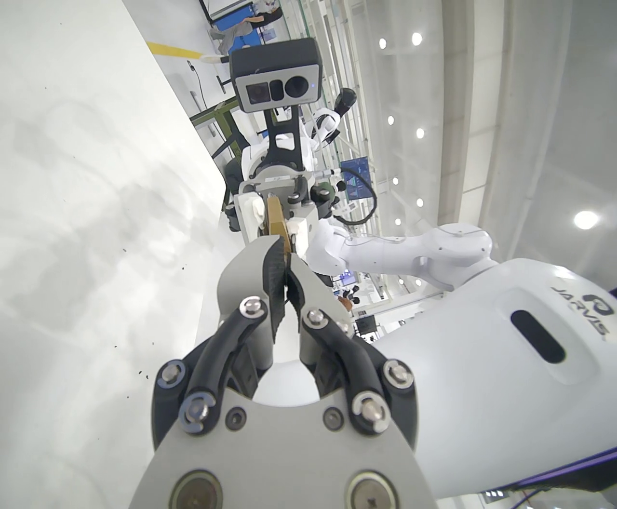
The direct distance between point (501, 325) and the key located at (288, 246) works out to 31.0 cm.
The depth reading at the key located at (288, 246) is 13.4 cm.
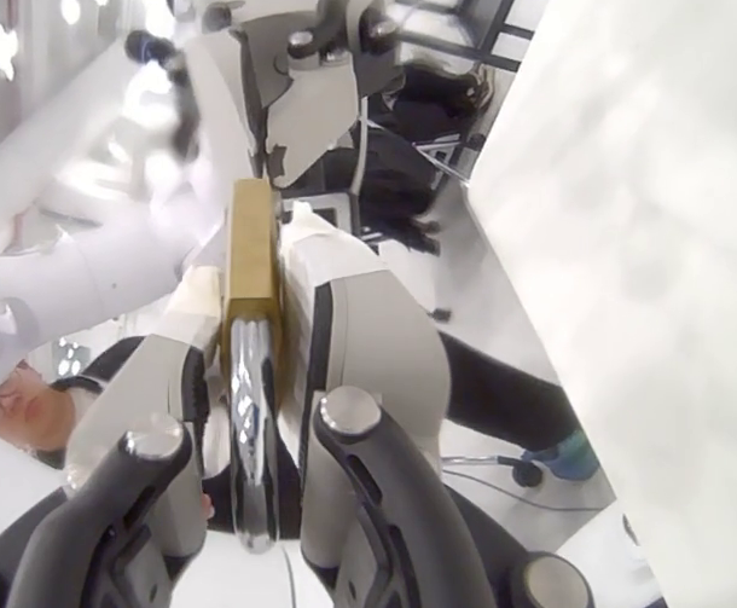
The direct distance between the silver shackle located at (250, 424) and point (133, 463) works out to 2.7 cm.
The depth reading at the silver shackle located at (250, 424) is 10.1 cm.
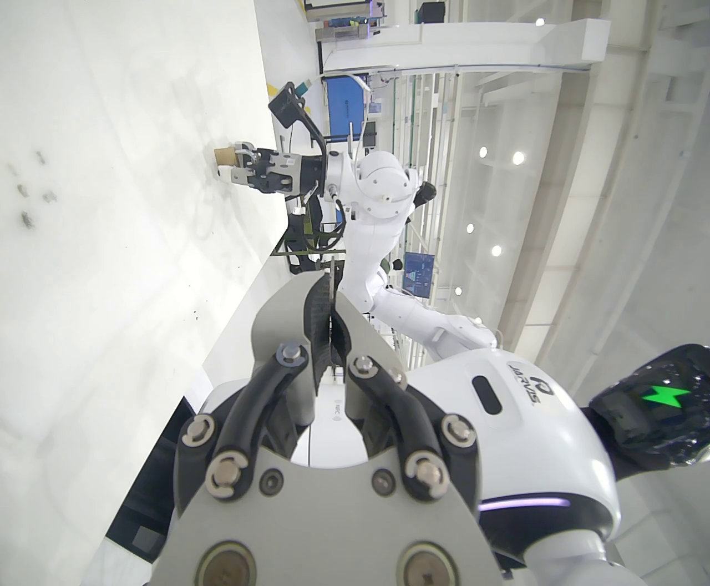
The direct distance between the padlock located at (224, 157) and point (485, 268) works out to 566.9 cm.
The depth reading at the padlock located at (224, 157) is 40.5 cm.
